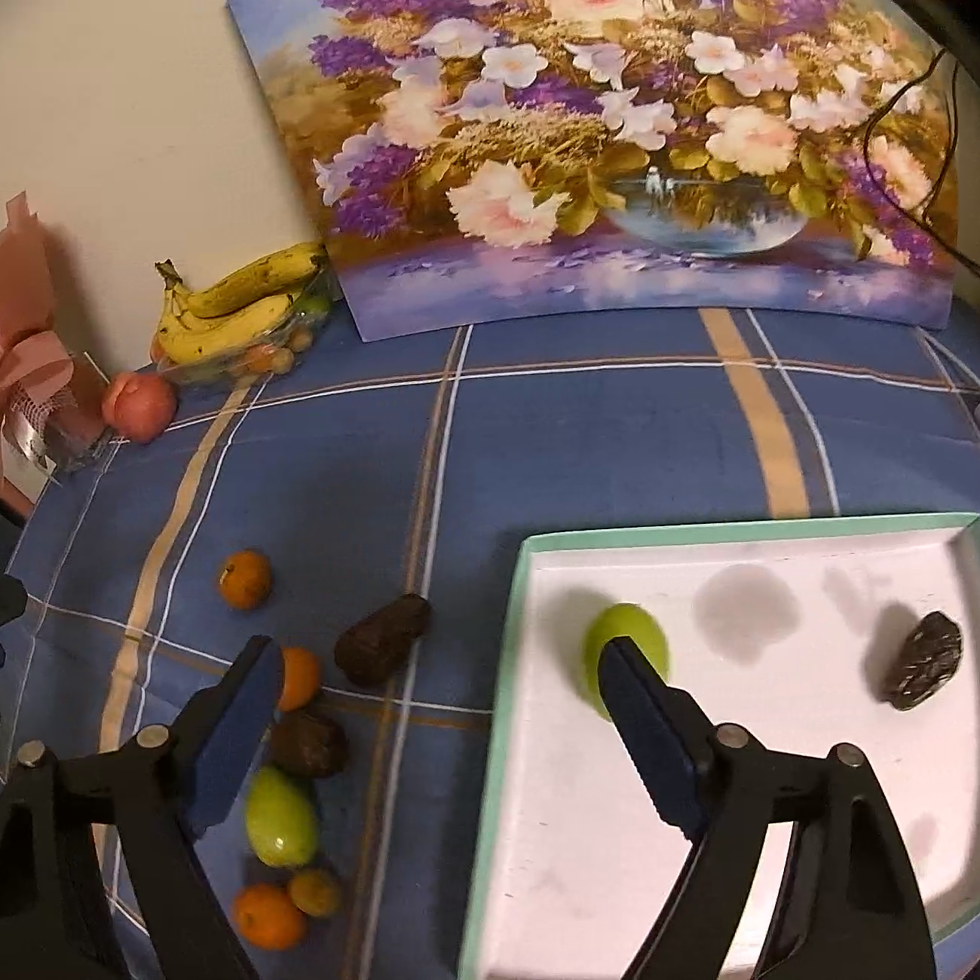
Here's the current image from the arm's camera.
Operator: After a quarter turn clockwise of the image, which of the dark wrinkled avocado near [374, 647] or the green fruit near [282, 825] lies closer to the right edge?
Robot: the dark wrinkled avocado
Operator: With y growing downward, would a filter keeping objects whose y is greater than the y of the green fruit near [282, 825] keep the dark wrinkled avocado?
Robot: no
